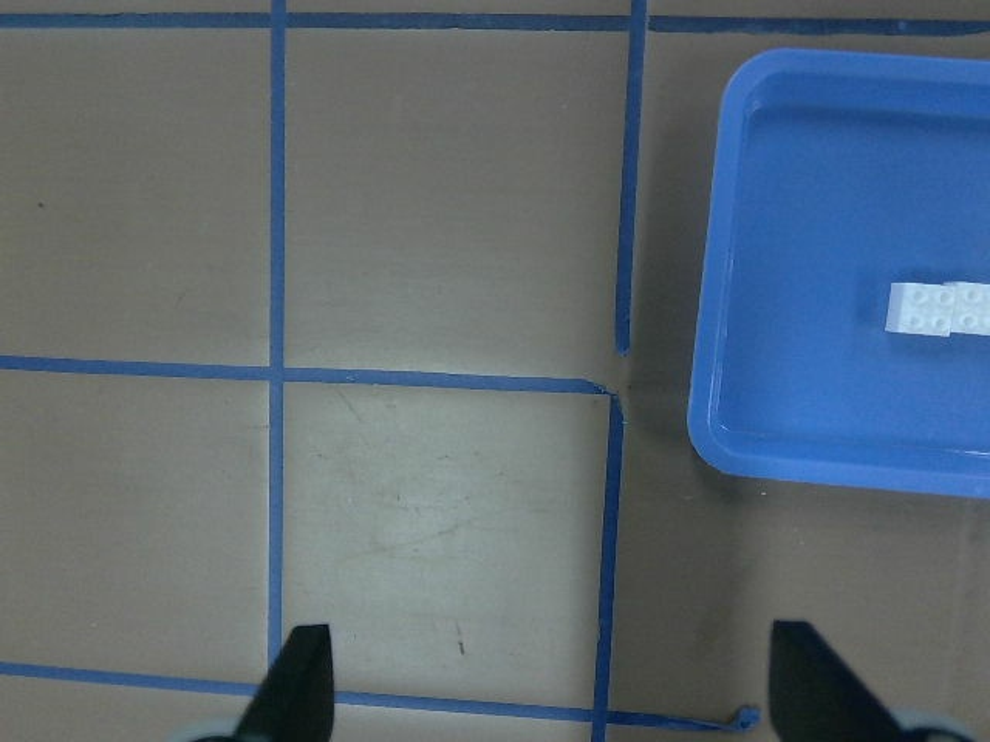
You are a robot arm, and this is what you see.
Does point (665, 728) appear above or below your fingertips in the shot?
below
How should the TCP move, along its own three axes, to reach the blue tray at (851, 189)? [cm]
21.6 cm to the right, then 14.3 cm up, then 32.9 cm forward
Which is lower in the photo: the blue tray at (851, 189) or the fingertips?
the fingertips
